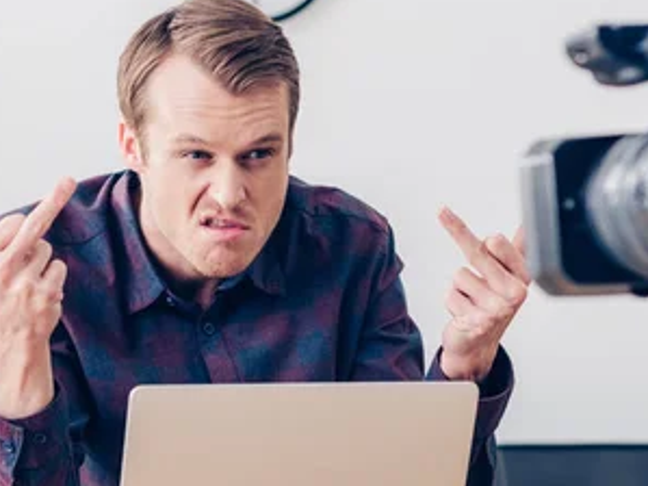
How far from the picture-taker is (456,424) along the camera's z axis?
151 cm

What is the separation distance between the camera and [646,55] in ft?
3.51

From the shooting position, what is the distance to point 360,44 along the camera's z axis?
10.2 feet

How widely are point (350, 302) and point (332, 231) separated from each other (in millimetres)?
97

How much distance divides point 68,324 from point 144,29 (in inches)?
14.7

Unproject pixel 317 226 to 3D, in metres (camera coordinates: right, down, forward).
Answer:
(-0.01, -0.02, 2.12)

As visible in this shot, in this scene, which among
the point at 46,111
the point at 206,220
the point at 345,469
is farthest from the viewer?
the point at 46,111

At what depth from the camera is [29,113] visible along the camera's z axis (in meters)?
2.91

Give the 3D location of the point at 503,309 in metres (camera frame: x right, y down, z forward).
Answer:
(0.19, 0.07, 1.81)

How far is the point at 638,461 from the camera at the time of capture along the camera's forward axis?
2.98 m

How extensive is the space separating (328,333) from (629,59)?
3.32 ft

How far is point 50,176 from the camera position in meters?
2.92

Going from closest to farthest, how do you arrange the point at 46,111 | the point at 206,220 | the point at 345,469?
the point at 345,469 → the point at 206,220 → the point at 46,111

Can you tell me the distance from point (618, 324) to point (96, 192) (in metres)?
1.44

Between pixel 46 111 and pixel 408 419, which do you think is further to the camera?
pixel 46 111

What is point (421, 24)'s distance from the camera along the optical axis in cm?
315

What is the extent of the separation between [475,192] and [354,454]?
5.71ft

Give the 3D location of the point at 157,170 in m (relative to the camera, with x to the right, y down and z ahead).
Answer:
(-0.20, -0.09, 1.97)

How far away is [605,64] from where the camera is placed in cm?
108

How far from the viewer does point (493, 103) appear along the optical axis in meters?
3.19

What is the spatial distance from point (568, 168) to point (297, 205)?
3.51 feet

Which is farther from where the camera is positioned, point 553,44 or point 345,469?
point 553,44

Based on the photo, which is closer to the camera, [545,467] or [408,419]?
[408,419]
